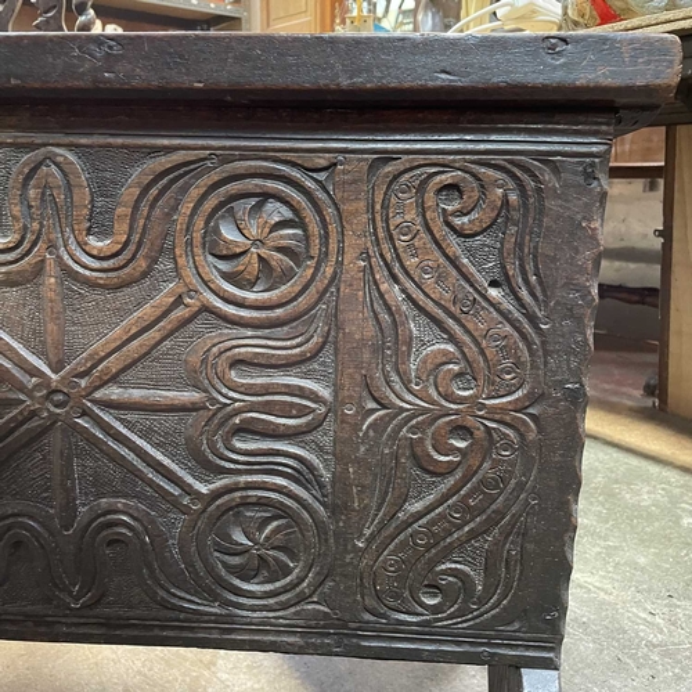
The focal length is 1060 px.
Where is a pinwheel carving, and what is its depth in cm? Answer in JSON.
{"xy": [258, 244], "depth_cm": 73.5}
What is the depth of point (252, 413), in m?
0.750
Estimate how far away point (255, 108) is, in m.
0.713
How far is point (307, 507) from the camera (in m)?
0.762
